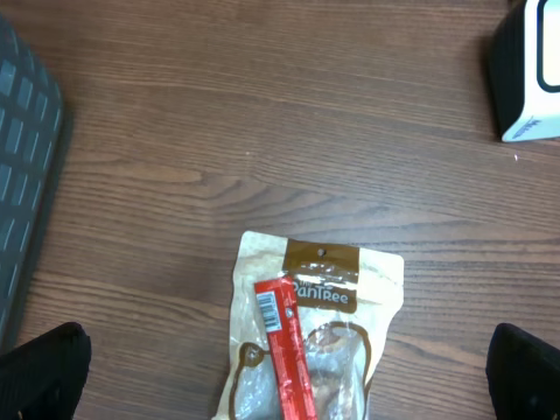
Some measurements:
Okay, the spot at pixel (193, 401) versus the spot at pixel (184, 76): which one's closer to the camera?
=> The spot at pixel (193, 401).
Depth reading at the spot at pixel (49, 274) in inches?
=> 14.2 inches.
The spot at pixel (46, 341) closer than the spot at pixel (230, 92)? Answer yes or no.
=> Yes.
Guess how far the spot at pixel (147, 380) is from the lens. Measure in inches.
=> 13.6 inches.
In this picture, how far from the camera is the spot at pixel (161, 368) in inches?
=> 13.6 inches.
